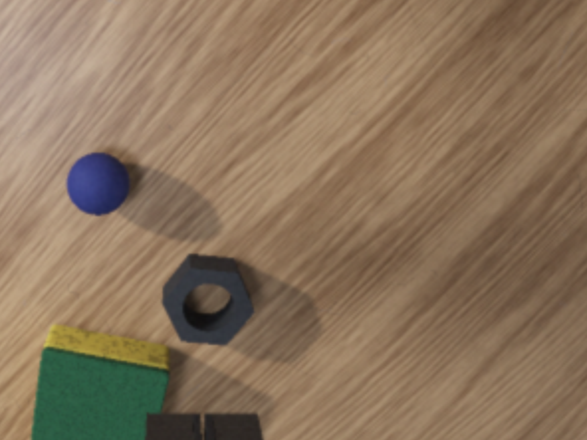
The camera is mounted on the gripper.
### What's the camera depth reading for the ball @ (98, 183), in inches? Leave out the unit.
10.7

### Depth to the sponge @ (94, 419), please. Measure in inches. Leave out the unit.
11.9

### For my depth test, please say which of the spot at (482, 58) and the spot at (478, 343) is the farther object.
spot at (478, 343)

